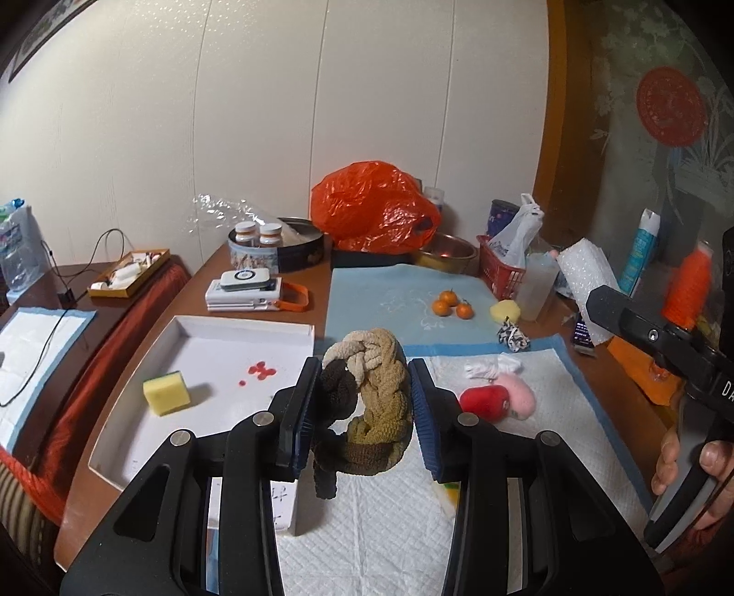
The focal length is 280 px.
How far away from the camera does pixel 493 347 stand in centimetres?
47.8

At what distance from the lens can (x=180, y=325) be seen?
0.411m

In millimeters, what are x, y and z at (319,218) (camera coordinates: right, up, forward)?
(-106, 194, 655)

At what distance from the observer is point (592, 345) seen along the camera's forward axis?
46.7 centimetres

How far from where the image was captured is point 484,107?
2.270 ft

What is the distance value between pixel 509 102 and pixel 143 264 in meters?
1.336

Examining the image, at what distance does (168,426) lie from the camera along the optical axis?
0.271 meters

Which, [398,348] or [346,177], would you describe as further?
[346,177]

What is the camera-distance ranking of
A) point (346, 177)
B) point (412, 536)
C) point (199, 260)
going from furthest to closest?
point (199, 260) → point (346, 177) → point (412, 536)

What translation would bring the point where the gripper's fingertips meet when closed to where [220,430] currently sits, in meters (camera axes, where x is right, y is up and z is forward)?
(-0.174, -0.126, 0.157)

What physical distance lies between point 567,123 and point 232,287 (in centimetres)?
107.9

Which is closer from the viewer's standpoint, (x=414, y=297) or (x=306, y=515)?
(x=306, y=515)

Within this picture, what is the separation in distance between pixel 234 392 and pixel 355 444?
0.313 metres

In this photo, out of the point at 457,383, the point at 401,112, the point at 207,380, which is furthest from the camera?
the point at 401,112

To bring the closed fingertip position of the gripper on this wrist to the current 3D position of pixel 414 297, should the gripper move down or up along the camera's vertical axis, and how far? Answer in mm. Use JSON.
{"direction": "up", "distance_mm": 40}

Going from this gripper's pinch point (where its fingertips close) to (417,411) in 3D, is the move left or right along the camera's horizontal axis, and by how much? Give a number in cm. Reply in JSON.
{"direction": "right", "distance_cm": 1.9}

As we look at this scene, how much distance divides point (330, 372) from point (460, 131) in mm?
897

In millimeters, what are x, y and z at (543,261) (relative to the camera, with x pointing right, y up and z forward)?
(378, 80, 504)

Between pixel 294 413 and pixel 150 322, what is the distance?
2.643 feet

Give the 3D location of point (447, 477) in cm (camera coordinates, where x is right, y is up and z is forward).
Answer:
(2.3, -4.9, 6.4)

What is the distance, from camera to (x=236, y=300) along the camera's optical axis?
0.485 metres

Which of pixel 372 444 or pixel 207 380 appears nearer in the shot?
pixel 372 444

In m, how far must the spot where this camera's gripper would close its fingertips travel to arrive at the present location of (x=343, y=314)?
0.401

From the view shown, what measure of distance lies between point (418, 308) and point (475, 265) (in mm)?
330

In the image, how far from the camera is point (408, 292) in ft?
2.025

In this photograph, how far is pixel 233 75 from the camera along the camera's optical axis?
0.577m

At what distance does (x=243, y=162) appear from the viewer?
28.92 inches
